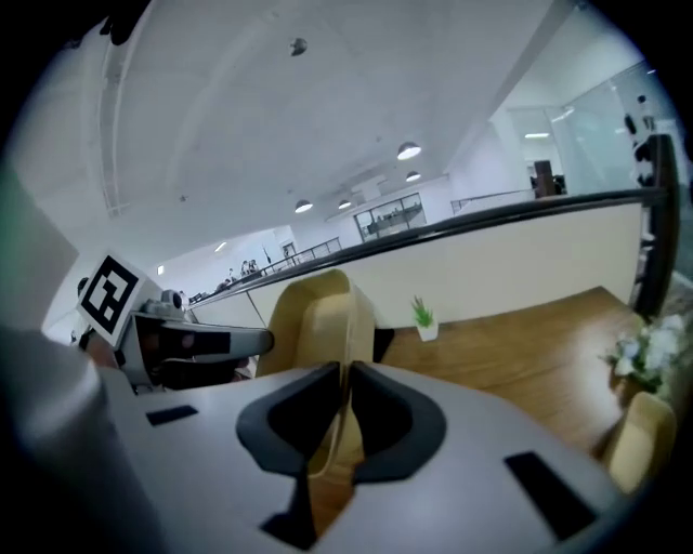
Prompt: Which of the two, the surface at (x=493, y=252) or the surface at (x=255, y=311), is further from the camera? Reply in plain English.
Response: That's the surface at (x=255, y=311).

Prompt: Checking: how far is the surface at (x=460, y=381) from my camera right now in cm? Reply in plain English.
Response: Approximately 27.2 cm.

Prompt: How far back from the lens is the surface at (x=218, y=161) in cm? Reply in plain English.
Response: Approximately 234.2 cm.

